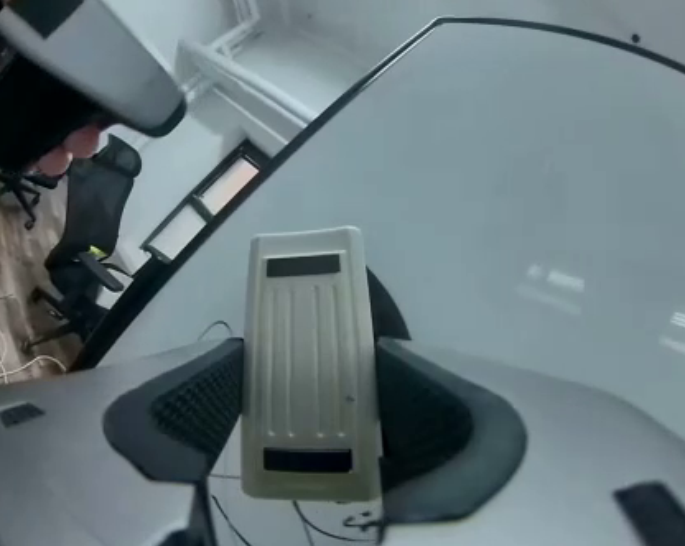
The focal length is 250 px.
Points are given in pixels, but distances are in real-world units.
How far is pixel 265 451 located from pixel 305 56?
2.95 metres

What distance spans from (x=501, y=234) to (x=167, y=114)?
19.2 cm

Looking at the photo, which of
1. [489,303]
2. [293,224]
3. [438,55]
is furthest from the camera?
[438,55]

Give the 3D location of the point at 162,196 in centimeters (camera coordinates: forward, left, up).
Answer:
(198.7, 177.0, 69.9)

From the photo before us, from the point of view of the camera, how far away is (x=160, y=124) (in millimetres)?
68

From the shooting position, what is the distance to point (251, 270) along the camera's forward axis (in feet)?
0.33

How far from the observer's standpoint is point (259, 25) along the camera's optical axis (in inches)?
70.44

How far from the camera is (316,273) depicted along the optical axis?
9.9 centimetres

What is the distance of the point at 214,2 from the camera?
1381 millimetres

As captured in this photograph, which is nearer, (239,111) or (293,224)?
(293,224)

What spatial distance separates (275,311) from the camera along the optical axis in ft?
0.32

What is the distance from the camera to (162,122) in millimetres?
68

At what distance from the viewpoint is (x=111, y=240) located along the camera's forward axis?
3.336 feet

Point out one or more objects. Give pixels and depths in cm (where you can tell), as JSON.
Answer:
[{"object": "eraser", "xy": [305, 362], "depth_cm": 9.3}, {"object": "whiteboard", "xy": [600, 214]}]

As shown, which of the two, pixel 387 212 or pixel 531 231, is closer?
pixel 531 231

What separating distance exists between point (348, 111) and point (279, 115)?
6.246 ft

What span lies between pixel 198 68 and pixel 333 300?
3093mm

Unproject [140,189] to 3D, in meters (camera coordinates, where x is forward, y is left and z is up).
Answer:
(1.910, 2.009, 0.760)
